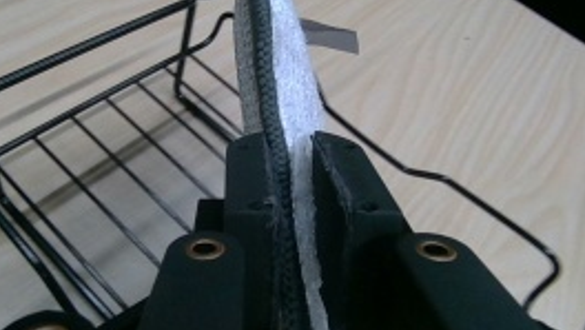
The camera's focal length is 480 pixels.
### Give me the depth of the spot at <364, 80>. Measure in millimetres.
About 320 mm.

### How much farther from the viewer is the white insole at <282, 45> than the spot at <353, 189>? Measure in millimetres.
It's 54 mm farther away.

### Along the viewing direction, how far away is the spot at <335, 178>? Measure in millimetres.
About 89 mm.

